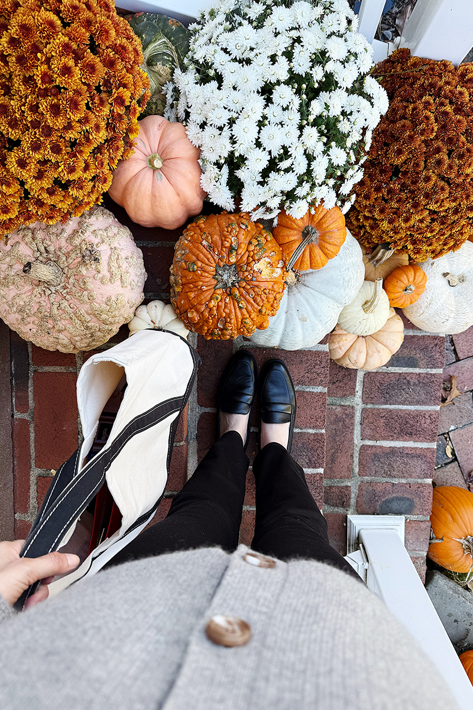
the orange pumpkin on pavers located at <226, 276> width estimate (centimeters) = 25.8
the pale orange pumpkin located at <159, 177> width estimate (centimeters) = 22.6
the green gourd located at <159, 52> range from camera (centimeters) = 102.2
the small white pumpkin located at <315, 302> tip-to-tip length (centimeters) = 31.7
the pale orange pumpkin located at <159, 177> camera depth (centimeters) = 100.5
